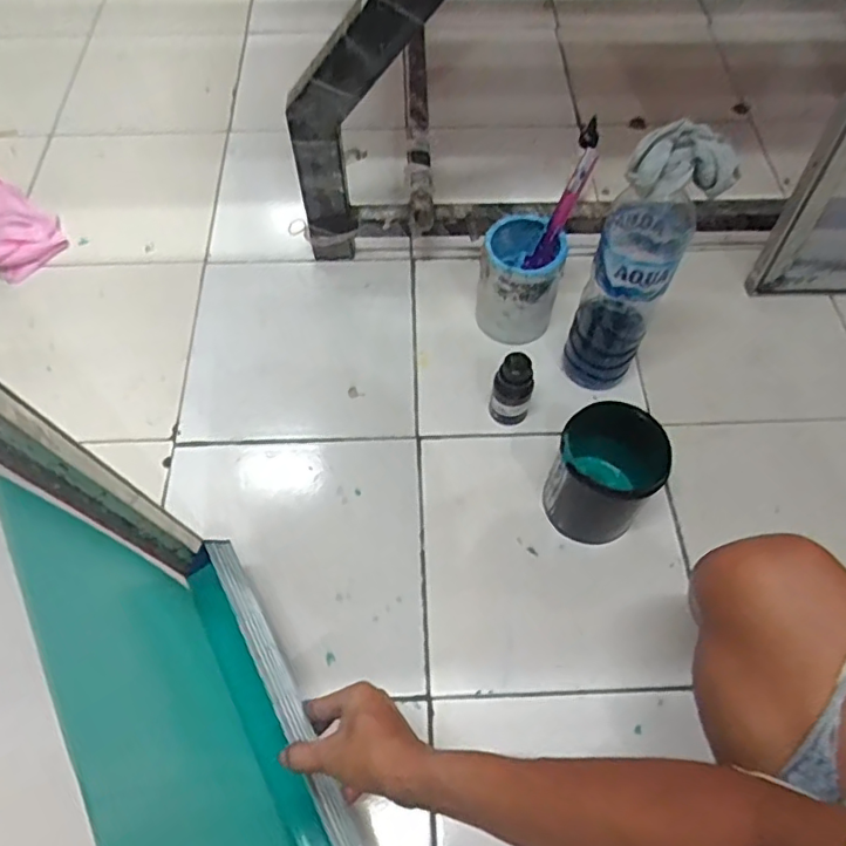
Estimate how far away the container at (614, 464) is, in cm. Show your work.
Endpoints: (606, 400), (606, 544)
Physical size ≈ 15.5 cm
Size in pixels = 544 - 400 = 144 px
Focal length ≈ 660 px
Depth = focal length * physical size / size in pixels = 660 * 15.5 / 144 = 71.0 cm
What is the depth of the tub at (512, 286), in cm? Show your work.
Endpoints: (534, 214), (501, 343)
Physical size ≈ 17.3 cm
Size in pixels = sqrt((534 - 501)^2 + (343 - 214)^2) = 133 px
Depth = focal length * physical size / size in pixels = 660 * 17.3 / 133 = 85.8 cm
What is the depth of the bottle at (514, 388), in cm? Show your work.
Endpoints: (519, 351), (506, 425)
Physical size ≈ 9.1 cm
Size in pixels = sqrt((519 - 506)^2 + (425 - 351)^2) = 75 px
Depth = focal length * physical size / size in pixels = 660 * 9.1 / 75 = 80.1 cm
